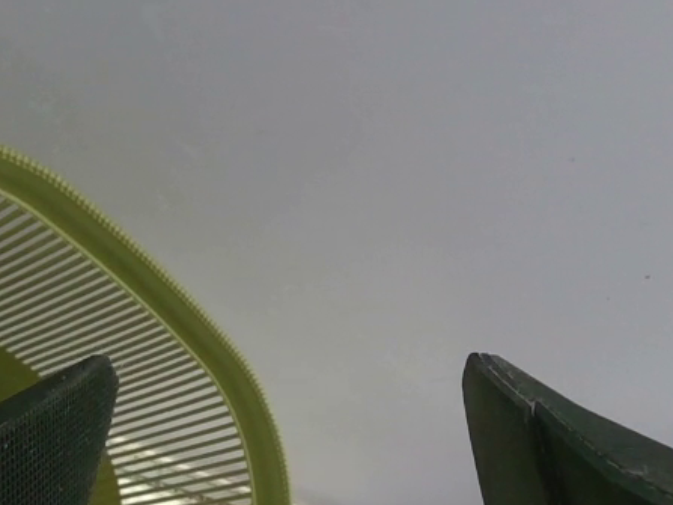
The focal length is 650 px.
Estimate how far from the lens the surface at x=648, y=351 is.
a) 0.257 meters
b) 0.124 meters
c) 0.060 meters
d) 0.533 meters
d) 0.533 meters
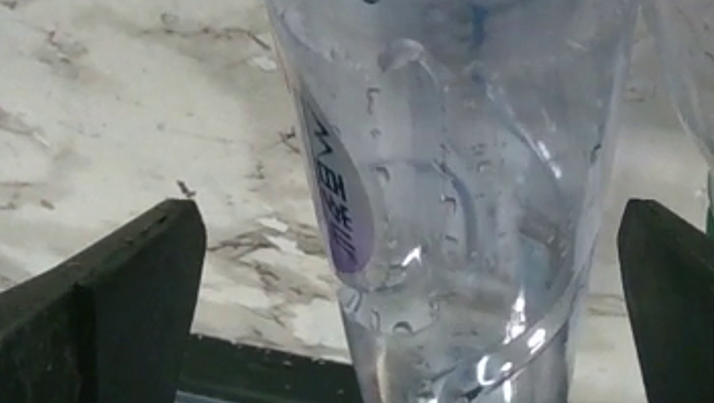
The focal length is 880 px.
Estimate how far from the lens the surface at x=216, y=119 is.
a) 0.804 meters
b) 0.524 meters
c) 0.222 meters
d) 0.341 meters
c) 0.222 meters
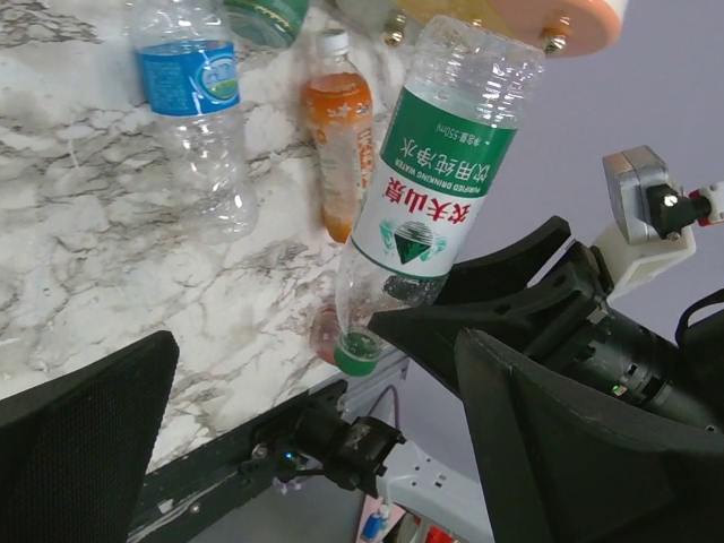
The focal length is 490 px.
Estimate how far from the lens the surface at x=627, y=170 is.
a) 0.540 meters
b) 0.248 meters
b) 0.248 meters
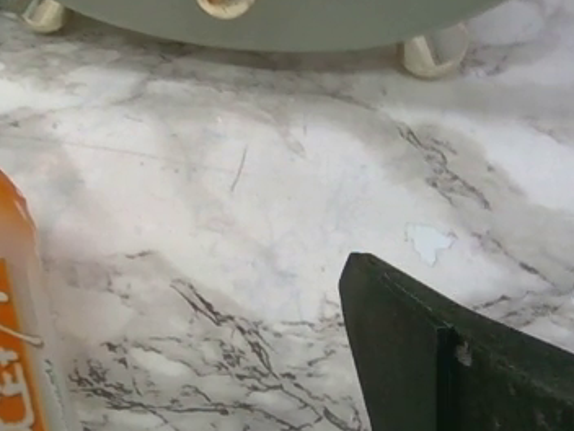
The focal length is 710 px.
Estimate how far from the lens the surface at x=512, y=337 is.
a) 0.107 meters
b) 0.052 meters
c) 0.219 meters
a) 0.107 meters
